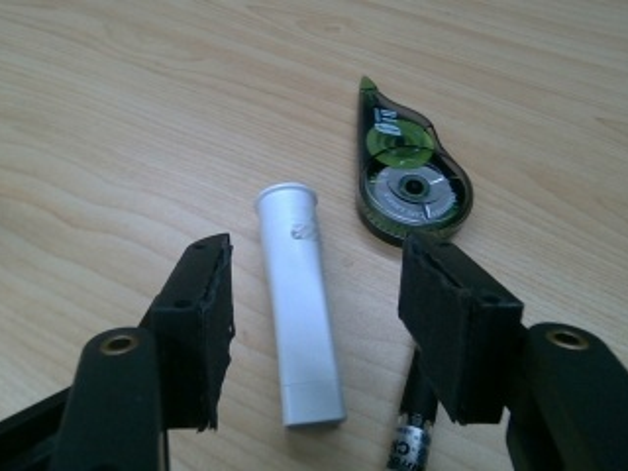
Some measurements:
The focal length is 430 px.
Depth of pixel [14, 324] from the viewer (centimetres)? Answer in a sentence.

The range from the camera to pixel [14, 324] is 16.0 cm.

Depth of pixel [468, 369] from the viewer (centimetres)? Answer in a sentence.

The range from the camera to pixel [468, 369] is 7.5 cm.

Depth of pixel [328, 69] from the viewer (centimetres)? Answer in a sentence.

The range from the camera to pixel [328, 69] is 24.9 cm.

